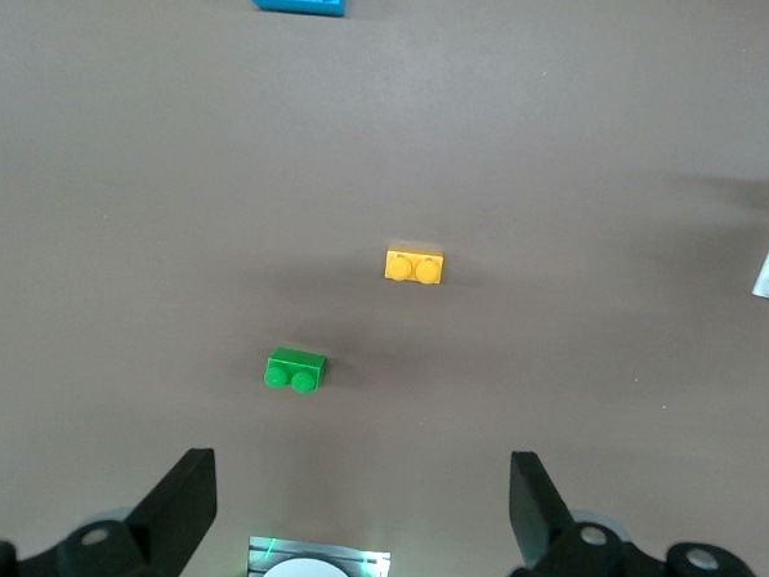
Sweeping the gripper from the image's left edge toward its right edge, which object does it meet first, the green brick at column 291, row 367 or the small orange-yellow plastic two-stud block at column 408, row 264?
the green brick

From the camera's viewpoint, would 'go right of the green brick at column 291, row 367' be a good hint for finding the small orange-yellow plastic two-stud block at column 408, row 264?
yes

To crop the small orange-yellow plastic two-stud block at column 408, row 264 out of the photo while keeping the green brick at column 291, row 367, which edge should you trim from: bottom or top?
top

